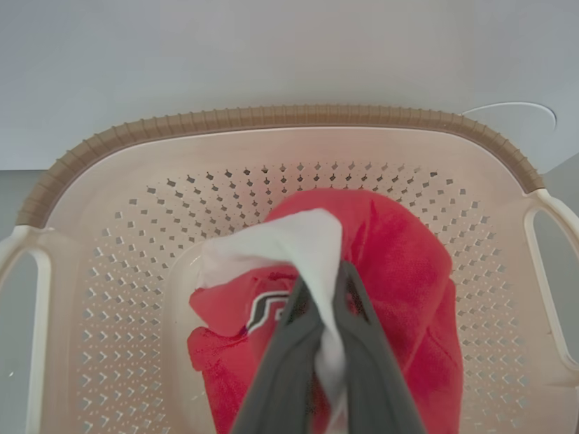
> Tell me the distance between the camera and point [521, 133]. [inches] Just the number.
10.6
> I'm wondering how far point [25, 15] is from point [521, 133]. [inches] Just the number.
13.2
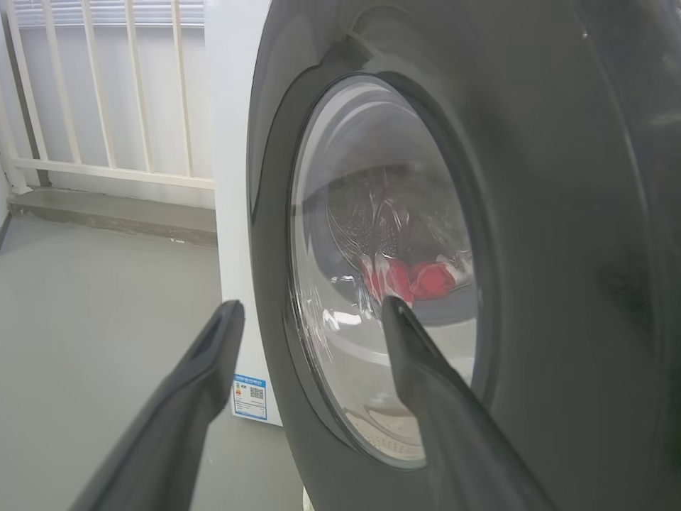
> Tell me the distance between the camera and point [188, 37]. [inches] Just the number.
48.3
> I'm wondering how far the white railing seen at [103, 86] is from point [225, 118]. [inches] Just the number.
51.2
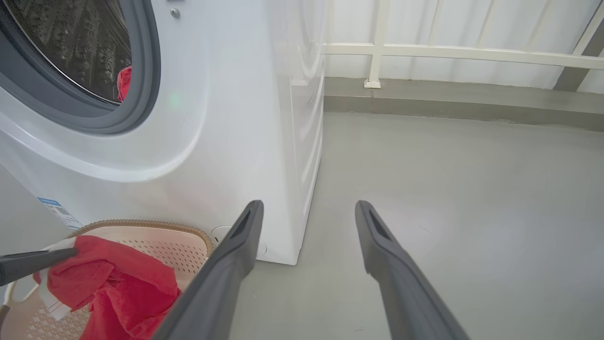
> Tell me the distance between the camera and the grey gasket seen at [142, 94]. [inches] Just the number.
11.2
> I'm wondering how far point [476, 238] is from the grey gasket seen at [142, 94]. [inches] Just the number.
27.7
